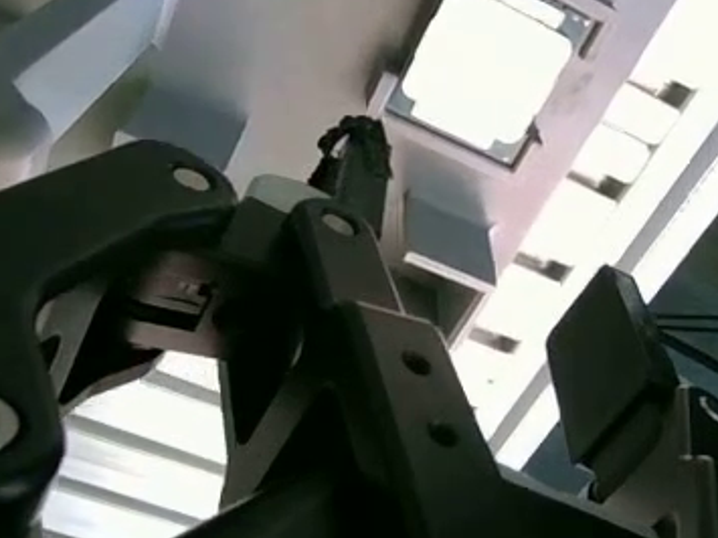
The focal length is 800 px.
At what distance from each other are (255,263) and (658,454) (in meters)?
0.065

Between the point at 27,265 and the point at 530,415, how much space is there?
29.0 centimetres

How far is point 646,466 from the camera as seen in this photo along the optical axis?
0.118 meters

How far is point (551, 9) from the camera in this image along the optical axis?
23.8 centimetres

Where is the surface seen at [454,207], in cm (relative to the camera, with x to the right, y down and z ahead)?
(3.5, -2.2, 28.9)

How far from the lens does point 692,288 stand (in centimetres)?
128.7

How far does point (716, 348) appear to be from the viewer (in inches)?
49.60

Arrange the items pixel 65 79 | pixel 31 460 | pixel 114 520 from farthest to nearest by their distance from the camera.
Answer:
1. pixel 114 520
2. pixel 65 79
3. pixel 31 460

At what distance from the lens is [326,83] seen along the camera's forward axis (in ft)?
0.881

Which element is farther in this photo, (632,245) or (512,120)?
(632,245)

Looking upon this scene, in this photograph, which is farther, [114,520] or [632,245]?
[114,520]

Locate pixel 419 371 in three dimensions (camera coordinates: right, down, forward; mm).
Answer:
(7, 12, 92)

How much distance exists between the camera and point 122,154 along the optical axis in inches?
4.47

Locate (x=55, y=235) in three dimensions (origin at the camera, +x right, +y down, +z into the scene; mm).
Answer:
(-34, -4, 93)

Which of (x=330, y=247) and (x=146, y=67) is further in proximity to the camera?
(x=146, y=67)

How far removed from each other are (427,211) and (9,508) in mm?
228

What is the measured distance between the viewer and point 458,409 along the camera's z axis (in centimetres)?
8.7

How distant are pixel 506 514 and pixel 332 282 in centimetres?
4.0

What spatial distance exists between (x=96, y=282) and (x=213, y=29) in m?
0.183

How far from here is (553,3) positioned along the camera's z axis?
0.238 meters

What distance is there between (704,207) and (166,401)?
23.5cm

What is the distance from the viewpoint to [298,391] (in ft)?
0.327

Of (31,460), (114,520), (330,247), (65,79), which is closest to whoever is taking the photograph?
(31,460)
